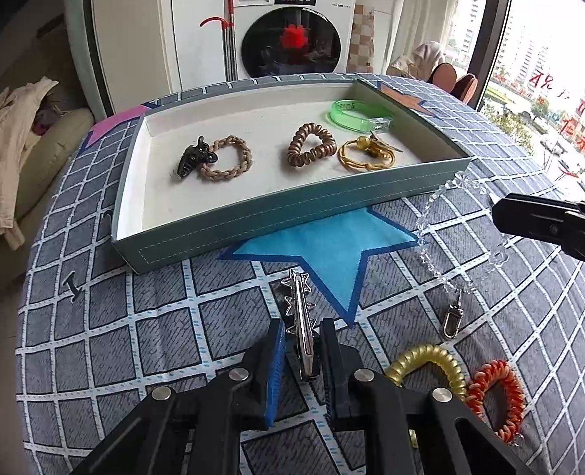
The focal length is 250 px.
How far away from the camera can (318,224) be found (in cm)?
17.2

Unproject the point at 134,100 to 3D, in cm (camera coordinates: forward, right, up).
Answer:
(74.8, -61.9, 55.5)

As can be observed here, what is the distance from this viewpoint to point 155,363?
0.362 ft

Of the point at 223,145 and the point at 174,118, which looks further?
the point at 174,118

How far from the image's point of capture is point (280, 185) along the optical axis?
0.192 meters

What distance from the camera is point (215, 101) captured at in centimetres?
26.6

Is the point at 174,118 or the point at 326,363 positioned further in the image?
the point at 174,118

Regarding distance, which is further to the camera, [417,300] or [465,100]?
[465,100]

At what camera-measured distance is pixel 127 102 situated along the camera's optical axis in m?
0.742

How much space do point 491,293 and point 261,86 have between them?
1.063ft

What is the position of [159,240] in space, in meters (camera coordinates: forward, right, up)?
(0.130, -0.075, 0.000)

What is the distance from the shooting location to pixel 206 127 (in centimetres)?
26.2

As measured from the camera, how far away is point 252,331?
0.409 feet

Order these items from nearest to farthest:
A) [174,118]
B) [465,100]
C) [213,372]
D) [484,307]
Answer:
[213,372]
[484,307]
[174,118]
[465,100]

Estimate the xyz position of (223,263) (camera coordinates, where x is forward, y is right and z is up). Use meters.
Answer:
(0.152, -0.043, -0.016)

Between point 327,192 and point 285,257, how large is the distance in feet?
0.156

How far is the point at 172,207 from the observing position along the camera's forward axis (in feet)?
0.590

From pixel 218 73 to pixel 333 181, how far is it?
126.4 cm

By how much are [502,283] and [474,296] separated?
0.038 meters

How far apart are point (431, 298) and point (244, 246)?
0.405 ft

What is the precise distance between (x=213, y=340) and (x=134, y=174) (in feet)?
0.503

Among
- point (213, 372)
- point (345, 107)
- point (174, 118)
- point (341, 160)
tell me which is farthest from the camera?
point (345, 107)

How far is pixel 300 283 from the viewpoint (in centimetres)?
13.8
